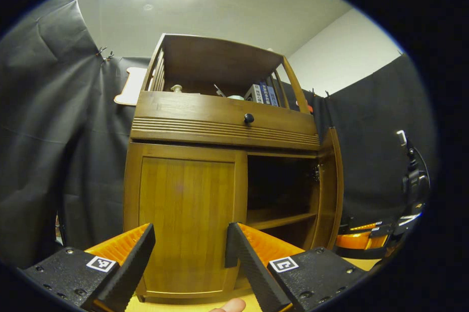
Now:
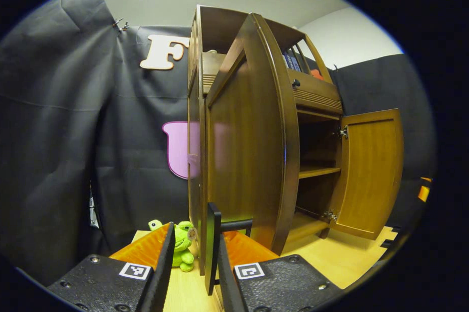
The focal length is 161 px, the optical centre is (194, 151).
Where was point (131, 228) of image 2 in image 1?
hidden
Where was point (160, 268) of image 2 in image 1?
on the gripper
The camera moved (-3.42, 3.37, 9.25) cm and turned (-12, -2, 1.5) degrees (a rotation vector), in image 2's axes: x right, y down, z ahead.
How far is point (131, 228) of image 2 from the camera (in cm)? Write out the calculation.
Match in image 1: hidden, so can't triangulate
Depth by eye: about 56.6 cm
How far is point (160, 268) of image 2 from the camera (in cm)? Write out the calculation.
Match in image 1: it moves with the camera, so can't triangulate
Depth by eye: about 6.8 cm
